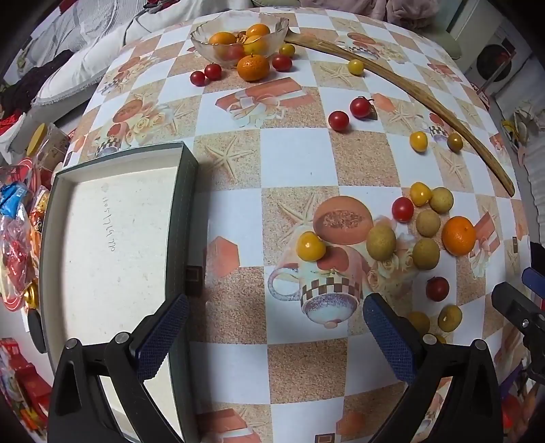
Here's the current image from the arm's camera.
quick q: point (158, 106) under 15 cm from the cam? no
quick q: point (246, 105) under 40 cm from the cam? yes
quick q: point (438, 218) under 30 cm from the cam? yes
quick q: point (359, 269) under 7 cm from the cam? no
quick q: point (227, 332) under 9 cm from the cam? no
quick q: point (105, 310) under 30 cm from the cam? yes
